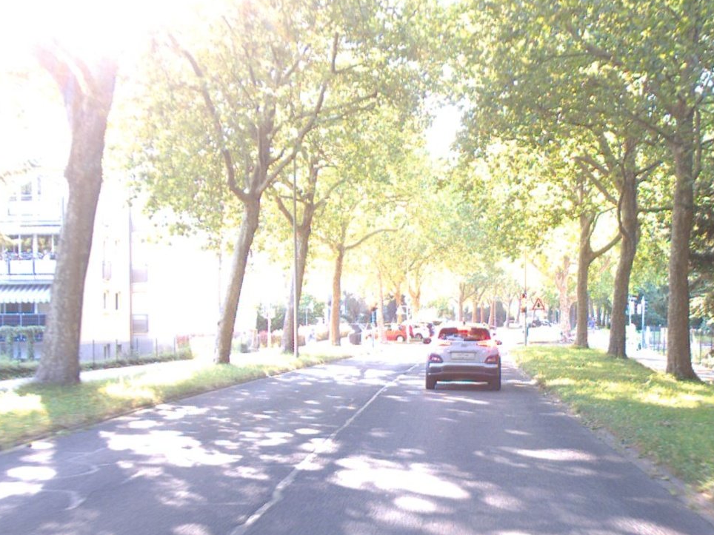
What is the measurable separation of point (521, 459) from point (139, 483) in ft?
14.0

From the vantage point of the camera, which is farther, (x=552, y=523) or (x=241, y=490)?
(x=241, y=490)

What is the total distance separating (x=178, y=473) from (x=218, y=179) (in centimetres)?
3052

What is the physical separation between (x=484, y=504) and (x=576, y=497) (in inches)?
37.2

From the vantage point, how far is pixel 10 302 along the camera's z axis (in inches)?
2336

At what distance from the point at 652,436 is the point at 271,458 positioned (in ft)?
15.4

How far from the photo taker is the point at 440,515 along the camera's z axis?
935cm

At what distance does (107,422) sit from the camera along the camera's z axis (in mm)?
18354

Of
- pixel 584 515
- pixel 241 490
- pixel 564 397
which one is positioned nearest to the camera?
pixel 584 515

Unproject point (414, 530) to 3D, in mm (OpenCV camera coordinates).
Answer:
(415, 1829, 8644)

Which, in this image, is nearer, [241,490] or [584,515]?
[584,515]

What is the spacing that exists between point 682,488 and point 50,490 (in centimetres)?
577

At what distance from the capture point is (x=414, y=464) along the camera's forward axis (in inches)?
503

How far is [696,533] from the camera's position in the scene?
332 inches

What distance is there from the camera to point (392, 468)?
484 inches

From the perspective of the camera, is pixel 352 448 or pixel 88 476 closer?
pixel 88 476

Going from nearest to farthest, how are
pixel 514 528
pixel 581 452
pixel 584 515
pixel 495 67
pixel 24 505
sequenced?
pixel 514 528 → pixel 584 515 → pixel 24 505 → pixel 581 452 → pixel 495 67

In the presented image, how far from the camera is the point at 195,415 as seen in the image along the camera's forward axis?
64.1 feet

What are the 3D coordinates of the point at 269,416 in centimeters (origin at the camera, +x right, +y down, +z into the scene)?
(-137, 226, 1901)

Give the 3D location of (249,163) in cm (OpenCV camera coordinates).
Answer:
(-367, -340, 4208)

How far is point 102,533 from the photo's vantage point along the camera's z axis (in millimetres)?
8689

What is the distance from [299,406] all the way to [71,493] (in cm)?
1083

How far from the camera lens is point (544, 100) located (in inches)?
1253
